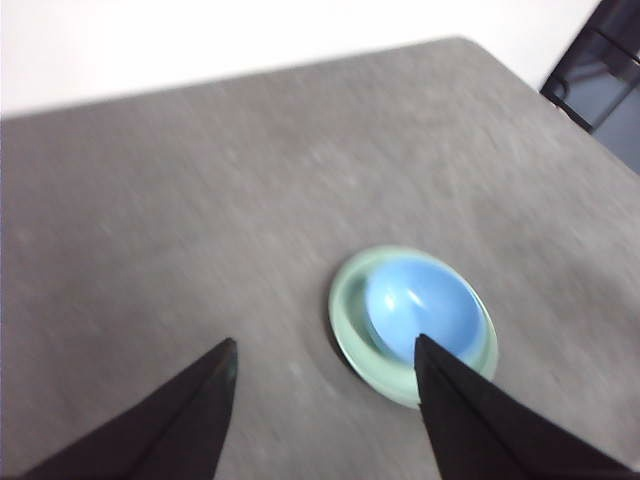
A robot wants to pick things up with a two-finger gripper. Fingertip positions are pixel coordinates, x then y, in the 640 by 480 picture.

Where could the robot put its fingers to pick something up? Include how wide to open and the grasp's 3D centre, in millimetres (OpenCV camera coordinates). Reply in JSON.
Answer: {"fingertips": [[377, 258], [389, 312]], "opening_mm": 76, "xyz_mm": [67, 52, 546]}

